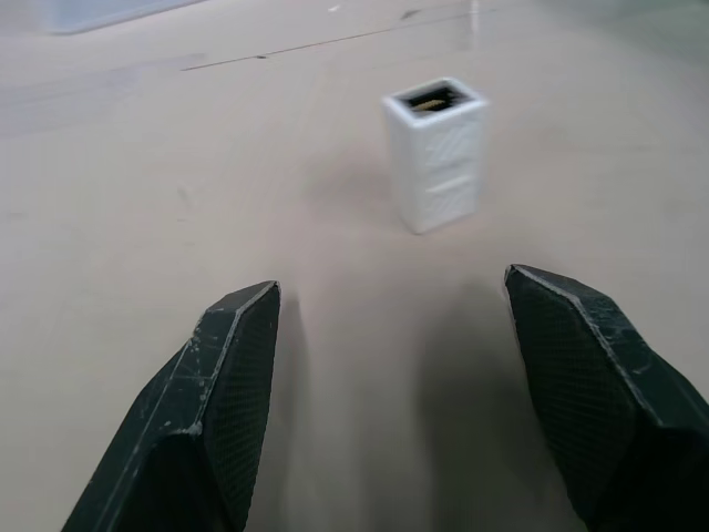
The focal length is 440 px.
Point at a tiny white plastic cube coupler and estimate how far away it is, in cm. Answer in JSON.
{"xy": [434, 119], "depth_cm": 10.2}
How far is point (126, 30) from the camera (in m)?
0.255
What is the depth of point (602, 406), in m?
0.063
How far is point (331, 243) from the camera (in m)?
0.126
